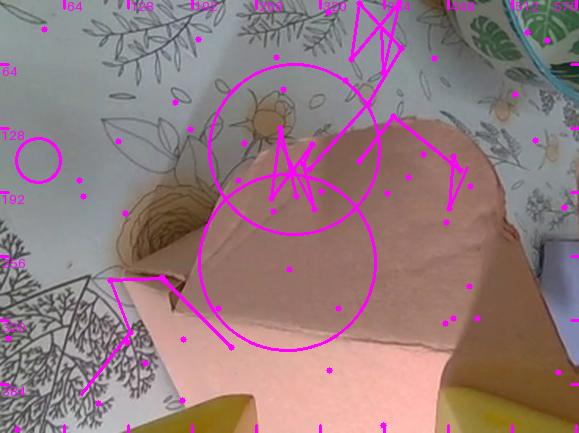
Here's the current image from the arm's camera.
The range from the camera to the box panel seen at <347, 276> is 4.0 in.
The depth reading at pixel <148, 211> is 7.5 in.
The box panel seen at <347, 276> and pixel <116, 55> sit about 4.7 in from each other.
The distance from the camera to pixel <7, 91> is 6.7 in.
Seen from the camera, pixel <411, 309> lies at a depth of 3.6 in.
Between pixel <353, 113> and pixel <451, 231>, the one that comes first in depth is pixel <451, 231>.
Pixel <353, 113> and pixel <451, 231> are 6.1 in apart.
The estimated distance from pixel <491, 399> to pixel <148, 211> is 5.2 in.
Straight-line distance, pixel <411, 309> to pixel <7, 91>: 5.2 in.
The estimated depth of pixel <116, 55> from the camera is 7.3 in.
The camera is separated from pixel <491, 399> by 3.3 in.
